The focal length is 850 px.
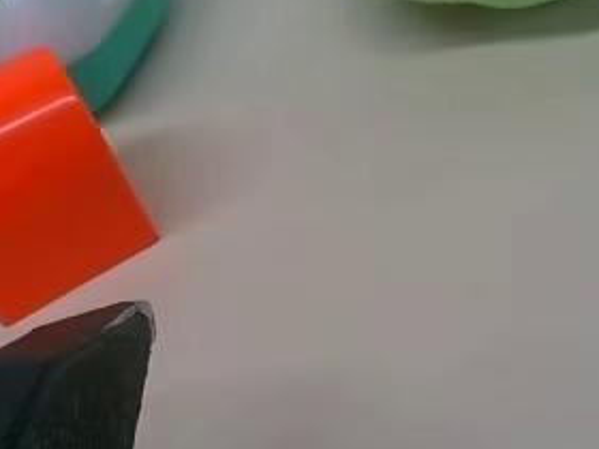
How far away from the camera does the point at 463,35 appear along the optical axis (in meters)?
0.187

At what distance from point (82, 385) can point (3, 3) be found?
0.437 ft

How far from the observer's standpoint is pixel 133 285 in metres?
0.163

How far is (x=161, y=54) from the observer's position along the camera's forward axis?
0.217 metres

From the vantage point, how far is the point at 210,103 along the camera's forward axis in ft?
0.644

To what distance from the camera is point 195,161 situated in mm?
184

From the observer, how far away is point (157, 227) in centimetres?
17.2

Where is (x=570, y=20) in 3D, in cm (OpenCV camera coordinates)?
(5.9, -4.5, 18.1)

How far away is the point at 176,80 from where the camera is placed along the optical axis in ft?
0.679

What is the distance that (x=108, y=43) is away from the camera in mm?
202

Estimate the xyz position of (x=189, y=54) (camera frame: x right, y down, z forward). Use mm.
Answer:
(-27, -42, 213)

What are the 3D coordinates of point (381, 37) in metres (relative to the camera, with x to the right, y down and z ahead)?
(0.019, -0.043, 0.195)

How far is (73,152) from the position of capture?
15.4cm
